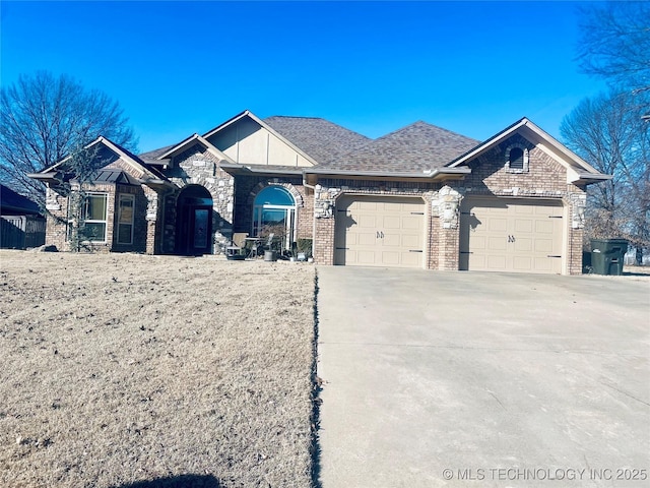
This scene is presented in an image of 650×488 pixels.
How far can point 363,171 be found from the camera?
472 inches

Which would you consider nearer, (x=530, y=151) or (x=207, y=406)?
(x=207, y=406)

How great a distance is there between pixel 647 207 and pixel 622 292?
15137mm

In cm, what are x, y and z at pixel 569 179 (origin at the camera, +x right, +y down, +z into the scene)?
(735, -194, 1204)

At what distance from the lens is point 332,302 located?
661cm

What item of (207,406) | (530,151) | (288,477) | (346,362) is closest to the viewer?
(288,477)

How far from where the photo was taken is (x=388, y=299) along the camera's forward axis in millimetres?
7066

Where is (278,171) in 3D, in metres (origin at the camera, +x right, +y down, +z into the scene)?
(-1.75, -2.76, 15.19)

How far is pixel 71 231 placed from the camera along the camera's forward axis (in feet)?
47.5

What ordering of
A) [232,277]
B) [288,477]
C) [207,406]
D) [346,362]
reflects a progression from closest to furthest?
[288,477]
[207,406]
[346,362]
[232,277]

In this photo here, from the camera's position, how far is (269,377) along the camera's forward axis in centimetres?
341

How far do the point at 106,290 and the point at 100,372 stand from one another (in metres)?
3.89

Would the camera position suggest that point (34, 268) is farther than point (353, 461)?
Yes

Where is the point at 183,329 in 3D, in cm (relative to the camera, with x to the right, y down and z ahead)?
(-167, 101, 471)

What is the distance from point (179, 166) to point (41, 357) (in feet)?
41.1

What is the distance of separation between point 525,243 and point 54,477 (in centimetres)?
1268

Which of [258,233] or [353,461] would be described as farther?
[258,233]

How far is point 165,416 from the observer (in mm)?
2752

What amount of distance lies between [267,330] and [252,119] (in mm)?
13215

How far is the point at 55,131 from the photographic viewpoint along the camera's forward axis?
89.1 ft

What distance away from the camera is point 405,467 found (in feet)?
7.87

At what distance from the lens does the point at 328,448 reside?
255 cm

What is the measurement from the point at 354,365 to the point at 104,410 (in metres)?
2.15
